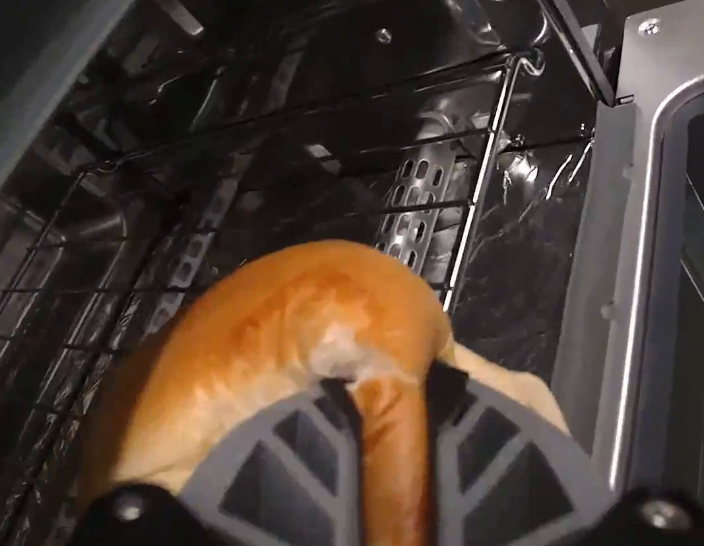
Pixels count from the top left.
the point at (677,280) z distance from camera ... 0.19 m
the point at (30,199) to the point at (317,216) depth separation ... 0.06 m
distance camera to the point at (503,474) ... 0.09 m
